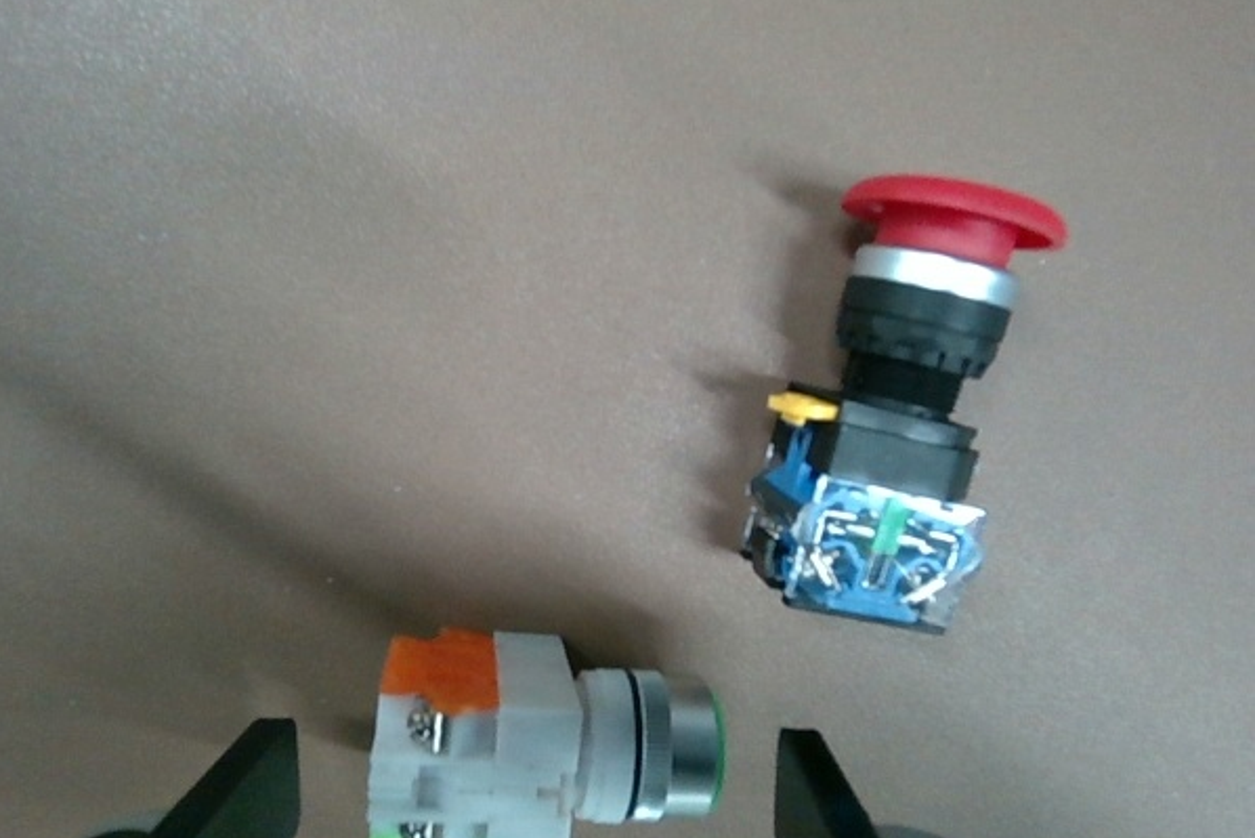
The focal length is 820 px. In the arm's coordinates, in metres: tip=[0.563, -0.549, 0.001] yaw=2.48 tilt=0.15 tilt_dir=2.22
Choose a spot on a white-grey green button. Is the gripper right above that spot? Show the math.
White-grey green button: pixel (532, 757)
Spot straight below the gripper: (539, 774)
Gap right in the picture: about -0.003 m
Gap up in the picture: about 0.018 m
Picture right, in the arm's axes = (cos(yaw), sin(yaw)) = (cos(2.48), sin(2.48)) = (-0.789, 0.614)
Picture up, in the arm's axes = (-sin(yaw), cos(yaw)) = (-0.614, -0.789)
Move = gap right * picture right + gap up * picture up = -0.003 * (-0.789, 0.614) + 0.018 * (-0.614, -0.789) = (-0.009, -0.016) m
Target = tip + move = (0.563, -0.549) + (-0.009, -0.016) = (0.554, -0.565) m
Length of the move = sqrt((-0.009)^2 + (-0.016)^2) = 0.018 m
Lined up (within 0.02 m)? 0.018 < 0.02, so yes
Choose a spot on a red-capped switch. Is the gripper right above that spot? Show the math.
Red-capped switch: pixel (899, 448)
Spot straight below the gripper: (539, 774)
Gap right in the picture: about 0.062 m
Gap up in the picture: about 0.066 m
Picture right, in the arm's axes = (cos(yaw), sin(yaw)) = (cos(2.48), sin(2.48)) = (-0.789, 0.614)
Picture up, in the arm's axes = (-sin(yaw), cos(yaw)) = (-0.614, -0.789)
Move = gap right * picture right + gap up * picture up = 0.062 * (-0.789, 0.614) + 0.066 * (-0.614, -0.789) = (-0.089, -0.014) m
Target = tip + move = (0.563, -0.549) + (-0.089, -0.014) = (0.474, -0.563) m
Length of the move = sqrt((-0.089)^2 + (-0.014)^2) = 0.090 m
Lined up (within 0.02 m)? 0.090 >= 0.02, so no
